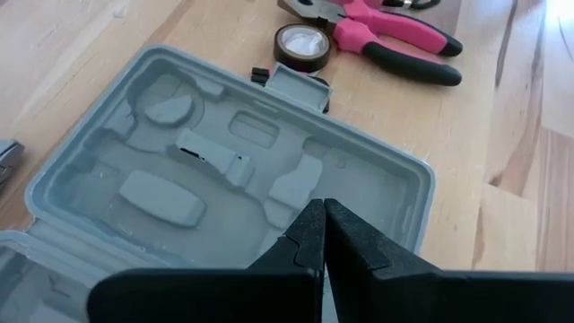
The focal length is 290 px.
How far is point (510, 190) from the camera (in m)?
0.215
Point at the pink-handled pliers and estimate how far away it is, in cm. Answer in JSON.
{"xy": [353, 21], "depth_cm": 23.5}
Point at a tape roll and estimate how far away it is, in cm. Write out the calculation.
Position in the image: (301, 49)
Edges: (274, 42), (329, 53)
Size in the image = √((329 - 274)² + (53 - 42)²) = 56 px
Real size ≈ 4.4 cm
Depth = focal length × real size / size in the image = 290 × 4.4 / 56 = 22.8 cm
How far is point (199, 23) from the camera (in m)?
0.234
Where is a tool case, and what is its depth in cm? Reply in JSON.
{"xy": [198, 156], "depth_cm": 17.5}
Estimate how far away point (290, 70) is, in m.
0.192
